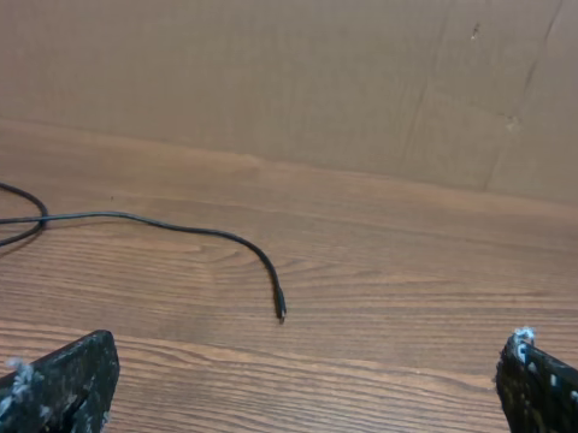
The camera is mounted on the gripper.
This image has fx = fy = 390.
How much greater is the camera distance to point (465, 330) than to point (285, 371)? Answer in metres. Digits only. 0.055
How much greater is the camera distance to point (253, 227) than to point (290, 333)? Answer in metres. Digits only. 0.126
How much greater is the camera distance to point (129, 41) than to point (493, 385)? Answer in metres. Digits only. 0.264
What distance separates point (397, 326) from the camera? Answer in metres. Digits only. 0.337
